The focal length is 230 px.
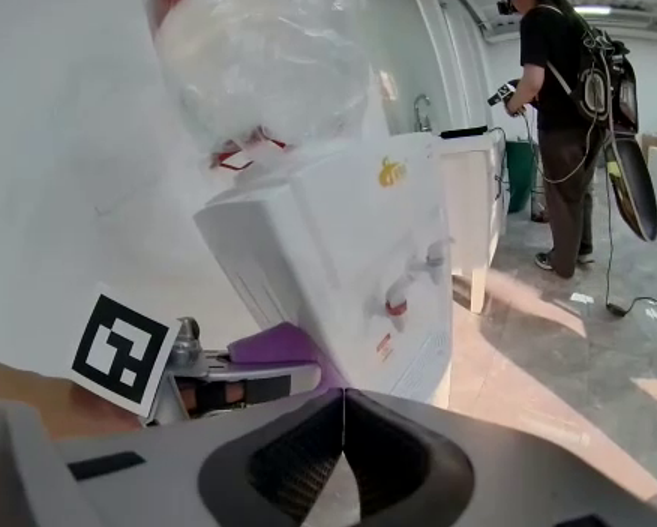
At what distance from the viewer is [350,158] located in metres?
0.183

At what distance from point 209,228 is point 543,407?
102.2 cm

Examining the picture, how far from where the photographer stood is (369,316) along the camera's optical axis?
22.5cm

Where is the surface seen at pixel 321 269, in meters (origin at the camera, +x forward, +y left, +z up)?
(0.181, 0.006, -0.005)

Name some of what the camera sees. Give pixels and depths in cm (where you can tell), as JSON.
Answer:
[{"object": "person", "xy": [564, 116]}, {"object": "cloth", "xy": [275, 343], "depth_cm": 20.0}]

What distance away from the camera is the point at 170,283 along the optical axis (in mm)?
527

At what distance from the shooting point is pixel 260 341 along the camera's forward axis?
0.198 metres

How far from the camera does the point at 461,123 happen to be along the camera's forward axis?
1.865 metres

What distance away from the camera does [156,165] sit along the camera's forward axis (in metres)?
0.476

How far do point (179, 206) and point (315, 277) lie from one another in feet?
1.746

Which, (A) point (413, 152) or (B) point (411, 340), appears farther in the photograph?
(B) point (411, 340)

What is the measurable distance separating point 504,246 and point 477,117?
201.8 centimetres

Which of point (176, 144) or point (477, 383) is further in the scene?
point (477, 383)

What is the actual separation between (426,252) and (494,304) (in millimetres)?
957

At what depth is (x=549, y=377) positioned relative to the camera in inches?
20.89

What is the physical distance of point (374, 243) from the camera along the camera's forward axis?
214 millimetres

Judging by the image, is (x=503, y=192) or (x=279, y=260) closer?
(x=279, y=260)

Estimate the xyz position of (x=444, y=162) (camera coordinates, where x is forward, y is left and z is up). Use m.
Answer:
(0.729, -0.418, 0.376)
